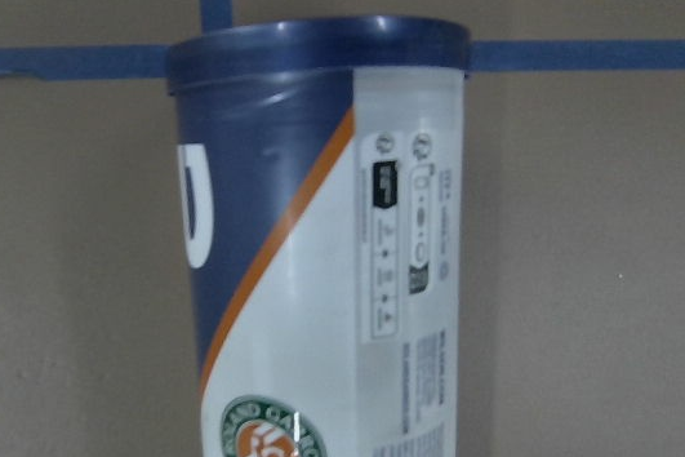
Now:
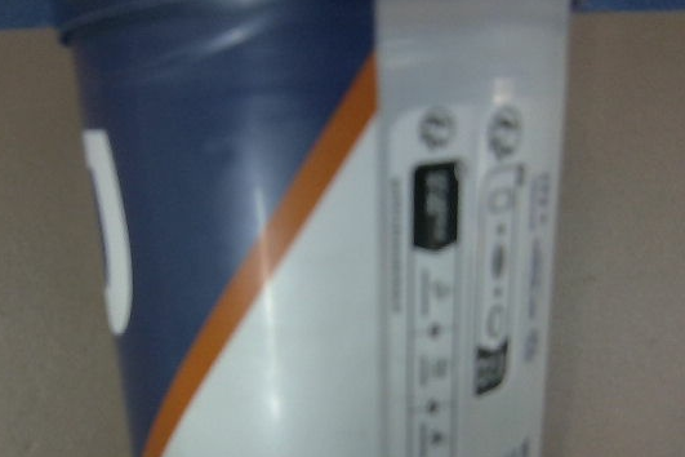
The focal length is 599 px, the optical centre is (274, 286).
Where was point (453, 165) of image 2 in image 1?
[393, 163]
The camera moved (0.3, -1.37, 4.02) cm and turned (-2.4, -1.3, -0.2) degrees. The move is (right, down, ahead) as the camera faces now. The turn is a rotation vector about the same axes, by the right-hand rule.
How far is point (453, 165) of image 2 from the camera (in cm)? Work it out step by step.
In image 1: (393, 163)
Lens distortion: small
Without the rotation = (393, 163) rotated by (2.4, 1.3, 0.2) degrees = (409, 136)
Shift in x = 409 - 453 = -44 px
Pixels from centre = 409 - 274 = 135 px
Depth = (focal length * move right - pixels from centre * move ahead) / shift = (599 * 0.3 - 135 * 4.02) / (-44) = (179.7 - 542.7) / (-44) = -363 / (-44) = 8.2 cm
